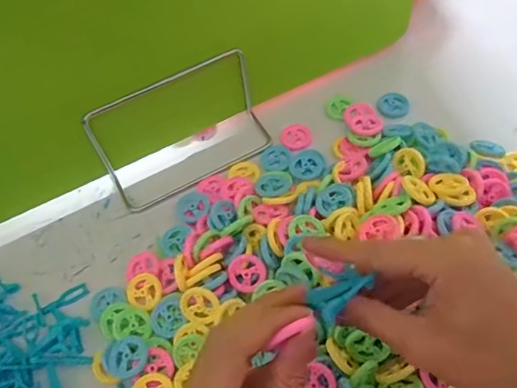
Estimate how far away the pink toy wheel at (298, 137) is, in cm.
49.3
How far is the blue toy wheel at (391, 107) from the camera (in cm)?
50.5
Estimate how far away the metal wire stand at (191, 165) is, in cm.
45.5
